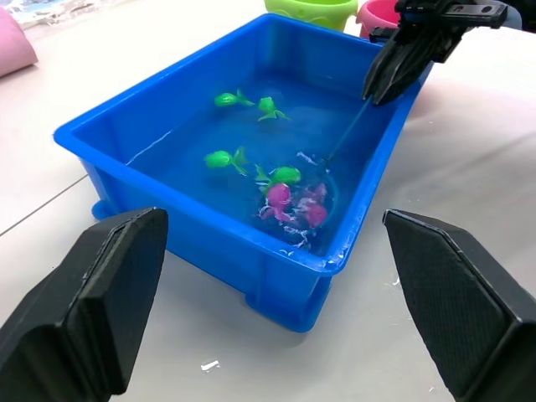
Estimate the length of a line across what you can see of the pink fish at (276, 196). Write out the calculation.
Physical span ≈ 2.9 cm
Opposite edges: (276, 184), (276, 219)
Apparent span = 219 - 184 = 35 px
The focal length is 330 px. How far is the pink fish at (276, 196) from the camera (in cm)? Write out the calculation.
Distance from the camera = focal length × physical span / apparent span = 330 × 2.9 / 35 = 27.3 cm
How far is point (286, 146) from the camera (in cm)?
32.4
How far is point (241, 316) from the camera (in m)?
0.226
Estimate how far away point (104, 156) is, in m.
0.206
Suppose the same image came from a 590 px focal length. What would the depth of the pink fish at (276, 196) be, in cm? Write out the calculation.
Distance from the camera = focal length × physical span / apparent span = 590 × 2.9 / 35 = 48.9 cm
